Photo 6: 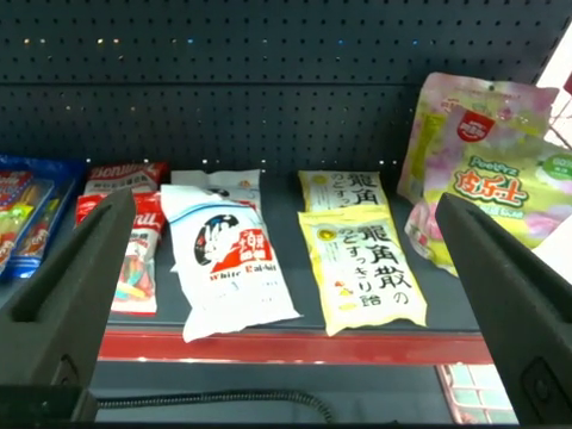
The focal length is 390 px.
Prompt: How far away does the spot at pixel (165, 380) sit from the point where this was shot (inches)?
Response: Estimated at 28.7 in.

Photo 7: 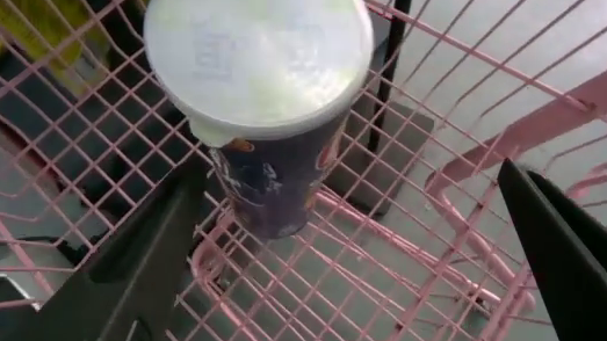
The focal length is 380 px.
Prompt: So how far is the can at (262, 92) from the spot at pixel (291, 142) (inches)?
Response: They're about 0.8 in apart.

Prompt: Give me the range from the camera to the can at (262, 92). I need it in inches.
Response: It's 5.0 in away.

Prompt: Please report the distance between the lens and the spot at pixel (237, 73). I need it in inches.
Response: Its depth is about 5.0 in.

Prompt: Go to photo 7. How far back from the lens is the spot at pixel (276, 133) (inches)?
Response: That's 5.0 in.

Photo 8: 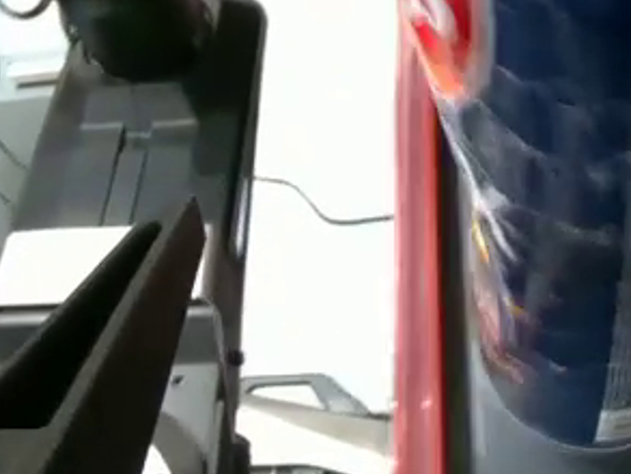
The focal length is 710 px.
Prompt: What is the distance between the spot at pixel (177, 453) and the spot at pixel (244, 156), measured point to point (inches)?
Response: Estimated: 7.6 in.

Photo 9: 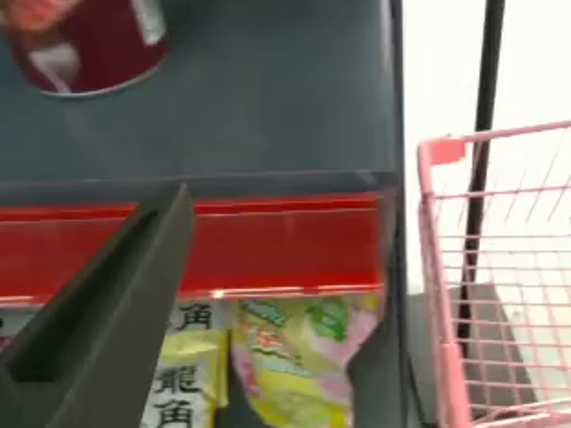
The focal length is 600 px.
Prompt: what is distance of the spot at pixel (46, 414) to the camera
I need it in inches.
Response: Somewhere near 3.0 in.

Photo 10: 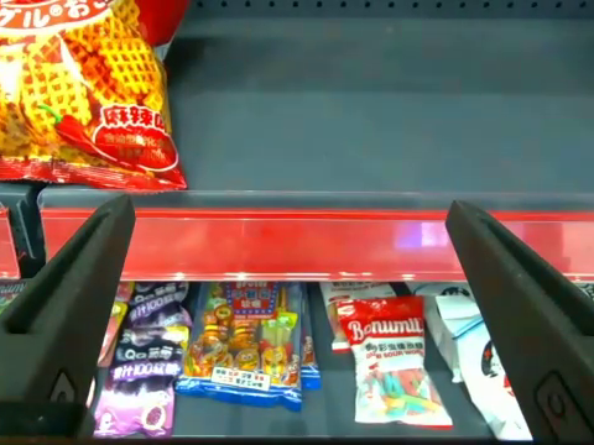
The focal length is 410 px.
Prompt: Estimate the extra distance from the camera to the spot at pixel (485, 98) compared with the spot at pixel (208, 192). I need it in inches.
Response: 3.9 in more distance.

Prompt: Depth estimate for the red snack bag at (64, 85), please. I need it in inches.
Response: Somewhere near 7.2 in.

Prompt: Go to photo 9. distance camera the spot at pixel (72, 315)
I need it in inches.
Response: Estimated at 3.6 in.

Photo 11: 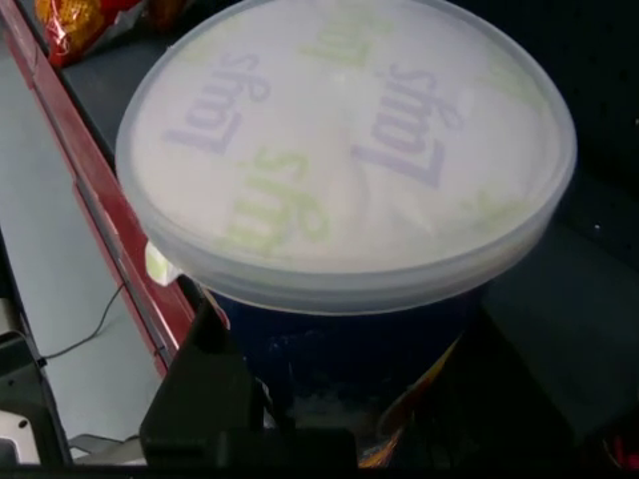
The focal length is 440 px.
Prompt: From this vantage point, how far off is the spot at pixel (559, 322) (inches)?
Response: Somewhere near 12.1 in.

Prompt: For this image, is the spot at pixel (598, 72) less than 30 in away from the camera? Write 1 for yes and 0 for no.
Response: 1

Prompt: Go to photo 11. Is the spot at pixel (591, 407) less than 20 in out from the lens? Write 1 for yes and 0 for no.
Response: 1

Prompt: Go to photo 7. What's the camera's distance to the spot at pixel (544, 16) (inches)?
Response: 45.7 in.

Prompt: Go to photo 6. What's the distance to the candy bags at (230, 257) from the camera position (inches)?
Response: Close to 17.8 in.

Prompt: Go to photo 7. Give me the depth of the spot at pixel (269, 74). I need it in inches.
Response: Roughly 5.1 in from the viewpoint.

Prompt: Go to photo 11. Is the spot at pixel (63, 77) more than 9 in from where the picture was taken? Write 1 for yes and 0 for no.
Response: 1

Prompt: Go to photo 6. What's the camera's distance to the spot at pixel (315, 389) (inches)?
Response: It's 29.4 in away.

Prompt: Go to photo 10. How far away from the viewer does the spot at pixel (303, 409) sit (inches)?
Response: Looks like 19.7 in.

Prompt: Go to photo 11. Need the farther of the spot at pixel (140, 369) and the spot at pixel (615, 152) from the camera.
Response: The spot at pixel (140, 369) is further.

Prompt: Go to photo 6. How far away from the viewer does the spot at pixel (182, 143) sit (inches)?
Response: 23.0 in.

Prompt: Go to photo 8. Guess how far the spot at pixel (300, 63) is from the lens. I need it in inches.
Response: 58.6 in, roughly.

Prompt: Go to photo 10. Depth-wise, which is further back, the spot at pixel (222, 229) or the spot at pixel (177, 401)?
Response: The spot at pixel (177, 401) is further.

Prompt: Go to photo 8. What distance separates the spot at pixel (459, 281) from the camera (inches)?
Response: The spot at pixel (459, 281) sits about 8.8 in away.

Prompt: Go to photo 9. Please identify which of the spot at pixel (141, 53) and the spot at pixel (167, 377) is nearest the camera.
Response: The spot at pixel (141, 53) is nearer.

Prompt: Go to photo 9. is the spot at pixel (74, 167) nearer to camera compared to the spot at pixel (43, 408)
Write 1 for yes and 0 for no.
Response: 0

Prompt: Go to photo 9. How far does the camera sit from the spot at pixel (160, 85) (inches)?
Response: Maybe 10.5 in.

